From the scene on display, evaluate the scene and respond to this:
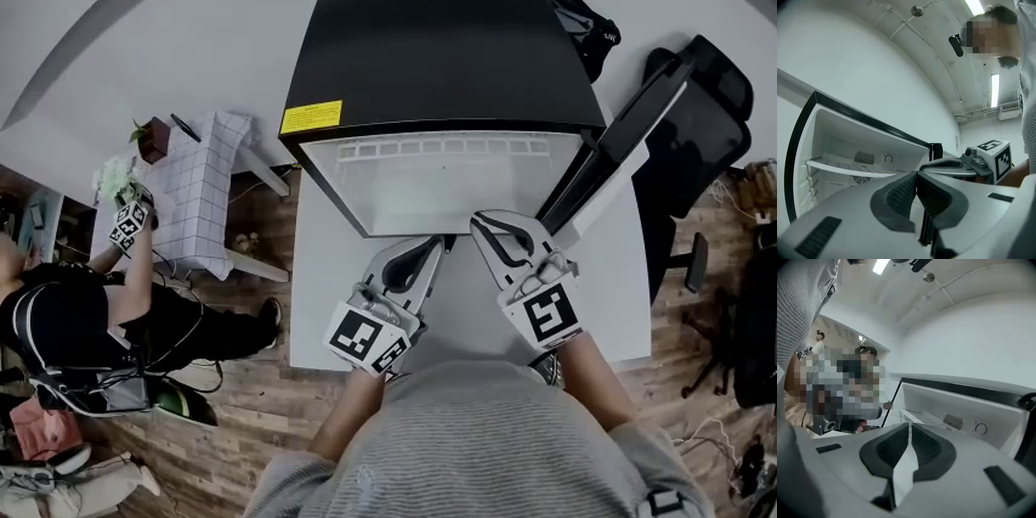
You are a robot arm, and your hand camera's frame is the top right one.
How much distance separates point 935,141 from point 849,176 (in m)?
1.483

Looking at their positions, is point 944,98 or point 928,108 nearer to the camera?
point 928,108

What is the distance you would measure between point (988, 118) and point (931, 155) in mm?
4112

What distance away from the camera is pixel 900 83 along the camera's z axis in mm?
1116

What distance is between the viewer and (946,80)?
1780 millimetres

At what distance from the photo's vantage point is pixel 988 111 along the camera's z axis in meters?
2.238

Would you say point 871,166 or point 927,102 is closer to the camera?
point 871,166

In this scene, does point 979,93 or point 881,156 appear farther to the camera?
point 979,93

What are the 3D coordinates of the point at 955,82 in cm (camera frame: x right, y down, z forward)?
(138.8, -138.3, 191.2)

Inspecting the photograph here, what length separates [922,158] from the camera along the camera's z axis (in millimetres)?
331

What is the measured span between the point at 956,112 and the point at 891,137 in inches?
127.43

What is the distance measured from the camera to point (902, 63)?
4.039ft

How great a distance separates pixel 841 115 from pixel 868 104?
0.689 metres

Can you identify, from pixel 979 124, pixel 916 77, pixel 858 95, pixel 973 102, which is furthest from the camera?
pixel 979 124

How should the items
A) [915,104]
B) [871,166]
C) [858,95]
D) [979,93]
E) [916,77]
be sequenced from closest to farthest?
[871,166]
[858,95]
[915,104]
[916,77]
[979,93]

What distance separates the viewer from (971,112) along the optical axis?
2295 millimetres

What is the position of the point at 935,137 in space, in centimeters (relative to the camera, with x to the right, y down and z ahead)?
(57.9, 15.5, 153.5)

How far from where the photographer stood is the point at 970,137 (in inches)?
111.78

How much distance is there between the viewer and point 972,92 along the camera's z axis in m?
1.946

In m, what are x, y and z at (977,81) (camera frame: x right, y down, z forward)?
(2.007, -1.414, 1.612)

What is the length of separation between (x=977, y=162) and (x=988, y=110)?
3.814 m

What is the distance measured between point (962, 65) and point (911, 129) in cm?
211.3

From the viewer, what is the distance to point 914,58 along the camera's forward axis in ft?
4.861
